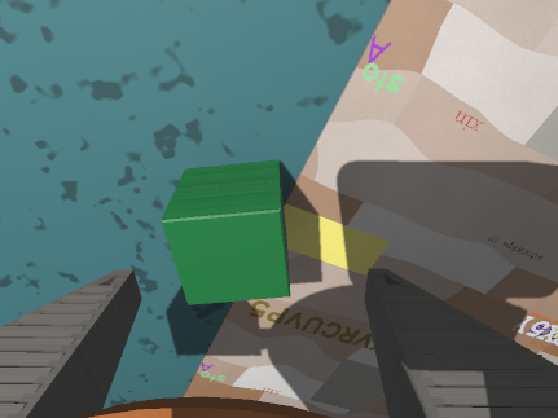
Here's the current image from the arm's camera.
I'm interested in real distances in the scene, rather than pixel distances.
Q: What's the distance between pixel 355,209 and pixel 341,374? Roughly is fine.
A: 0.10 m.
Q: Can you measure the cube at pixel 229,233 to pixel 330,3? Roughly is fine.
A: 0.07 m.
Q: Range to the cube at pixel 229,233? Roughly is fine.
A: 0.09 m.
